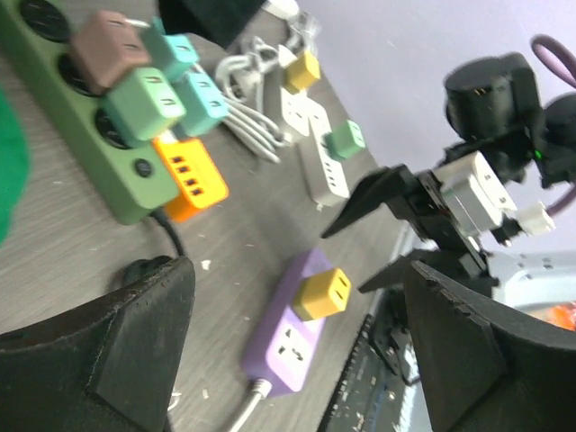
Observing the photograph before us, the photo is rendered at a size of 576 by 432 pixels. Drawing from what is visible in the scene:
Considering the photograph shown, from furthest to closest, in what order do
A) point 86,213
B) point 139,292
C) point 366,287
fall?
point 366,287
point 86,213
point 139,292

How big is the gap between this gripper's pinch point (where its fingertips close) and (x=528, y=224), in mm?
193

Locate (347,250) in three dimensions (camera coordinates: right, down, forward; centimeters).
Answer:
(8.5, 4.9, 54.7)

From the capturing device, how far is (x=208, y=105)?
12.32 inches

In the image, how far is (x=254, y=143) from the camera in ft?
1.395

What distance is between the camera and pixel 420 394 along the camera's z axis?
1.771 ft

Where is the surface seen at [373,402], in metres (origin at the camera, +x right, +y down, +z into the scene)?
(0.100, 0.219, 0.448)

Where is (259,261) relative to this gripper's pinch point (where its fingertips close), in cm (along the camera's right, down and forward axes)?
(-3.2, 2.8, 25.1)

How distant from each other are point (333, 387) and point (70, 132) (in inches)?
13.42

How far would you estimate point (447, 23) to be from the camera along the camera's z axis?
2.126 ft

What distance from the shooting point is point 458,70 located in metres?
0.339

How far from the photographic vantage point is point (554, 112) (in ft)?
1.127

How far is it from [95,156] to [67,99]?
4.2 cm

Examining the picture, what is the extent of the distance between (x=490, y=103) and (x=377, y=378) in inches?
13.40

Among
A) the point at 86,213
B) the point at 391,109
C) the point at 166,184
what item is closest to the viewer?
the point at 86,213

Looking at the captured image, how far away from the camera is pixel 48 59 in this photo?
0.895ft

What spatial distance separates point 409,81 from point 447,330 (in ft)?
2.270

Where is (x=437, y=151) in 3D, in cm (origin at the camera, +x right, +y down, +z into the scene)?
(28.9, -12.4, 73.9)

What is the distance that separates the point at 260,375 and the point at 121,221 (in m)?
0.167

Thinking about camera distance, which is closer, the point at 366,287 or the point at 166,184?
the point at 166,184

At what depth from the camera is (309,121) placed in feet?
1.813

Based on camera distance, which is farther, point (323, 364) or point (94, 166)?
point (323, 364)

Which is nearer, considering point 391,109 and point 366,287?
point 366,287

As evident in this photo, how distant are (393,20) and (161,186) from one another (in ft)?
1.863

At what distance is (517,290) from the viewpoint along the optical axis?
450 mm

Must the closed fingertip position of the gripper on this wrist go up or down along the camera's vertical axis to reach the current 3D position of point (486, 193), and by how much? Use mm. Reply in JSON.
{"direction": "up", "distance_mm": 34}

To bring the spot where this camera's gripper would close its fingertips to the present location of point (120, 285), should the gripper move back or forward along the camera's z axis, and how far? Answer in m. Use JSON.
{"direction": "forward", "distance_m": 0.132}
